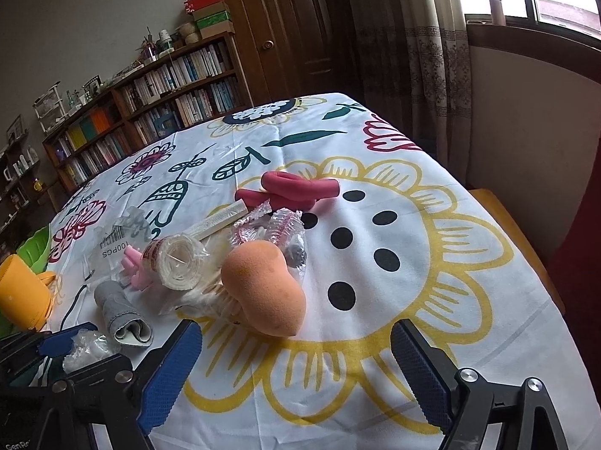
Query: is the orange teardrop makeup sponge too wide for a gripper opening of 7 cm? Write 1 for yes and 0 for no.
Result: 0
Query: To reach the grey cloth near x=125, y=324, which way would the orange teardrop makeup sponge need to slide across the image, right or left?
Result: left
